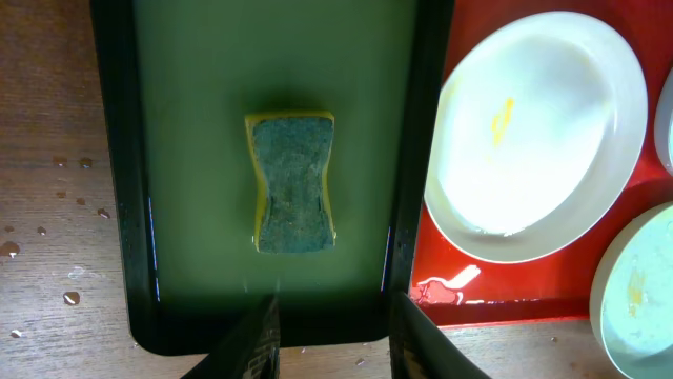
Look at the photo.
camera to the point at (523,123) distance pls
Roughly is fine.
26 centimeters
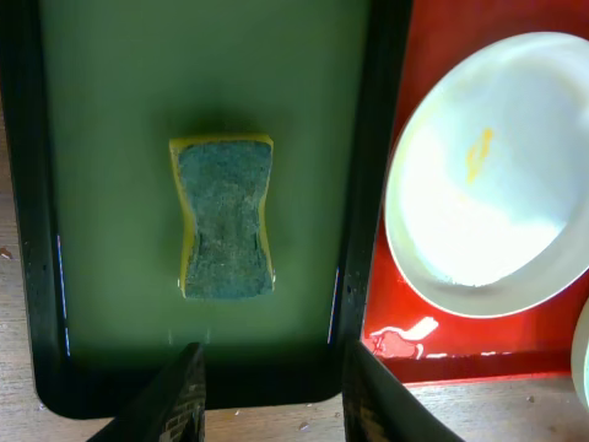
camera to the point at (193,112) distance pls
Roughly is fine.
22 centimeters
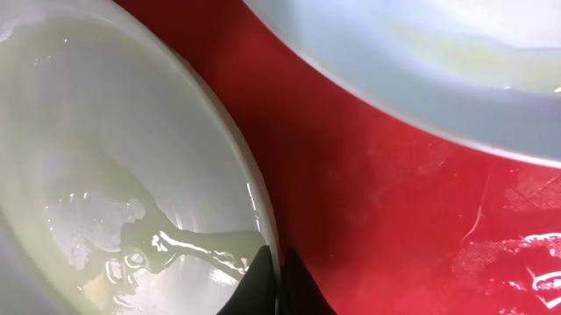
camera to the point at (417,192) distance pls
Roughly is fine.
8 centimeters
